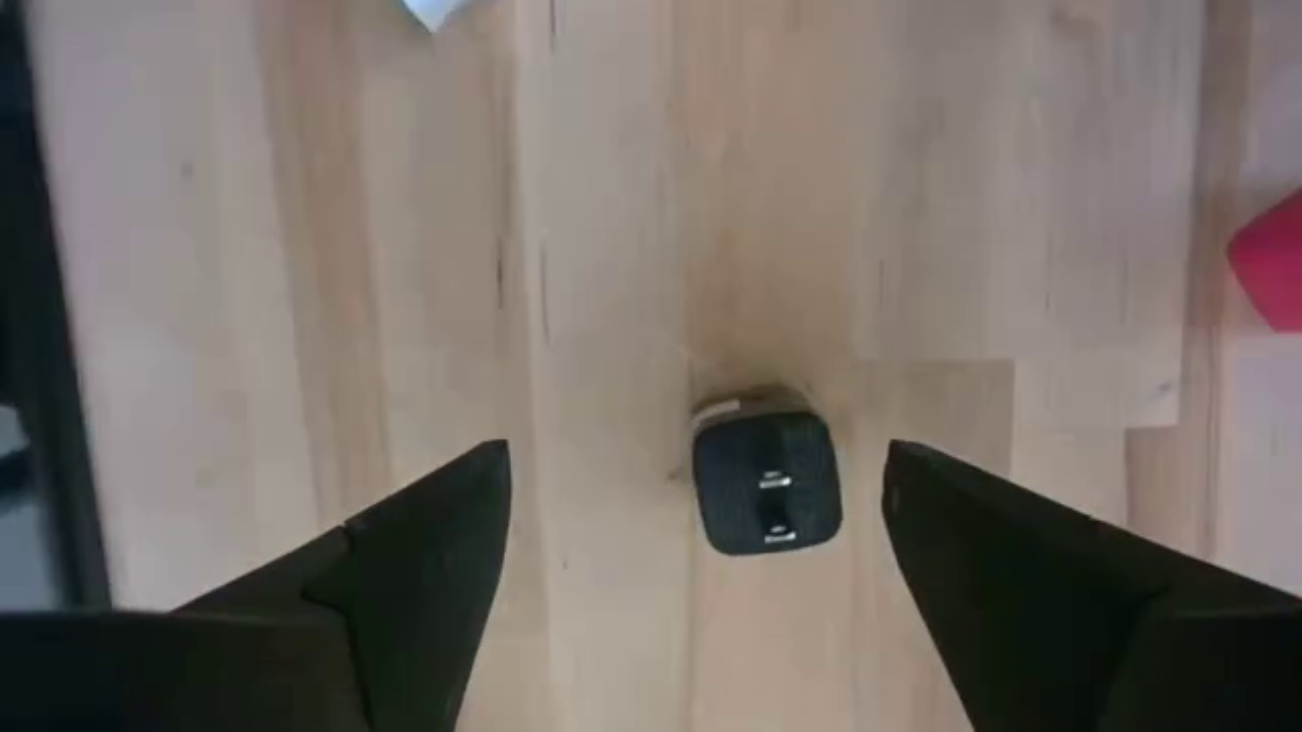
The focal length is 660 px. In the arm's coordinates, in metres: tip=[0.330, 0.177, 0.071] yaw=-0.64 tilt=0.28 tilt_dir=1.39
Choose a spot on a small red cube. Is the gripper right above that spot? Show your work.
Small red cube: at (1268, 242)
Spot straight below the gripper: (721, 411)
Error right in the picture: about 0.135 m
Error up in the picture: about 0.043 m
Picture right, in the arm's axes = (cos(yaw), sin(yaw)) = (cos(-0.64), sin(-0.64)) = (0.802, -0.597)
Picture up, in the arm's axes = (-sin(yaw), cos(yaw)) = (0.597, 0.802)
Move = error right * picture right + error up * picture up = 0.135 * (0.802, -0.597) + 0.043 * (0.597, 0.802) = (0.134, -0.046) m
Target = tip + move = (0.330, 0.177) + (0.134, -0.046) = (0.464, 0.131) m
Length of the move = sqrt(0.134^2 + (-0.046)^2) = 0.142 m
Lined up (within 0.02 m)? 0.142 >= 0.02, so no
